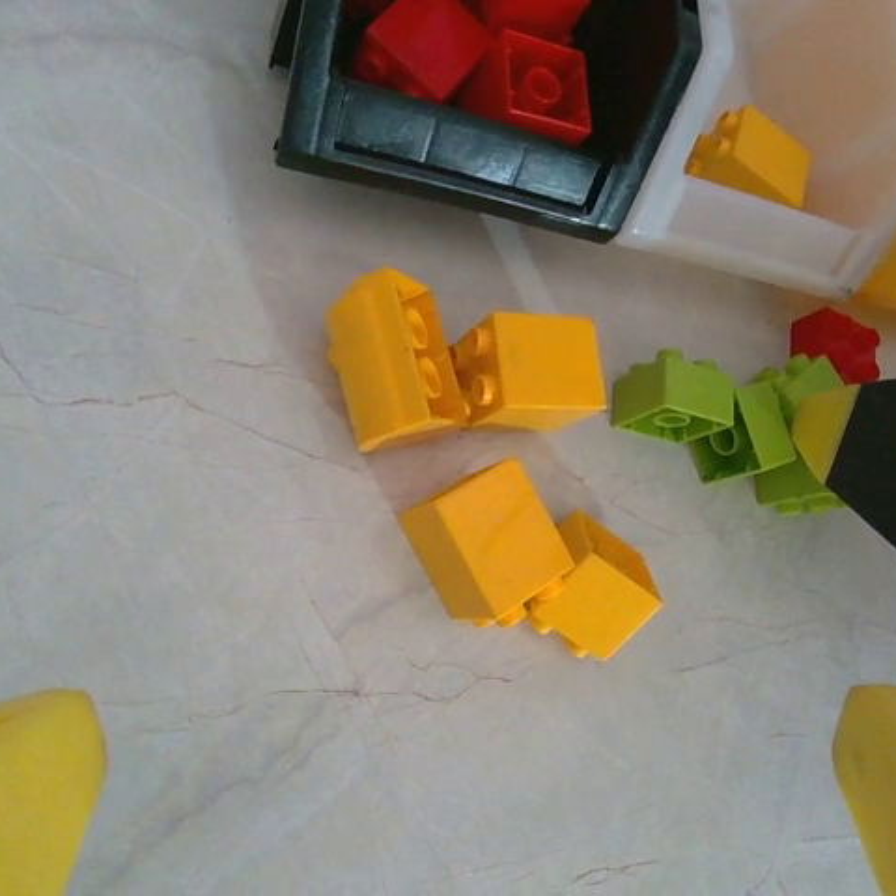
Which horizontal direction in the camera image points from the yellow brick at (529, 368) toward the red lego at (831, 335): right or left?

right

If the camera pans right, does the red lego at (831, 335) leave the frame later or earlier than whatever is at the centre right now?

later

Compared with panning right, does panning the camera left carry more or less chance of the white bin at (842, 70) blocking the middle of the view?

less

